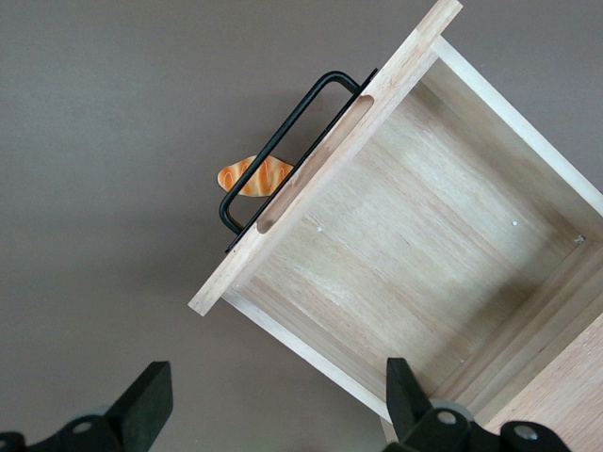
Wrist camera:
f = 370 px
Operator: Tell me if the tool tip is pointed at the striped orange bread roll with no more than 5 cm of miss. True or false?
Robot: false
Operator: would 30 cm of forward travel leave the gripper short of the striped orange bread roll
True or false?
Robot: true
